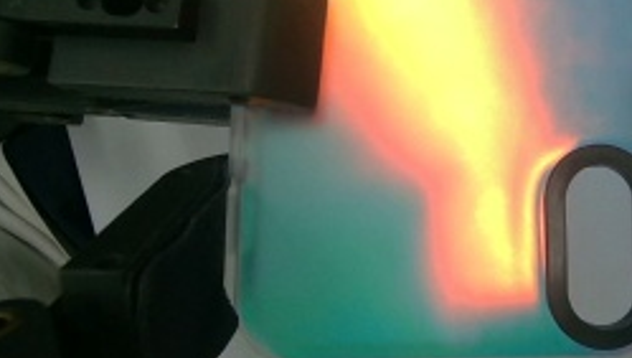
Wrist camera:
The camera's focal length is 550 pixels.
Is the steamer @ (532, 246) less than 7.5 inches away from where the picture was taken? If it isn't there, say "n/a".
n/a
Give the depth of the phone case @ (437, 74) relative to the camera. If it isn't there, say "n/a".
The phone case @ (437, 74) appears at a camera distance of 3.1 inches.
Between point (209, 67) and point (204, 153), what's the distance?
A string stretched from point (209, 67) to point (204, 153) would measure 6.4 inches.
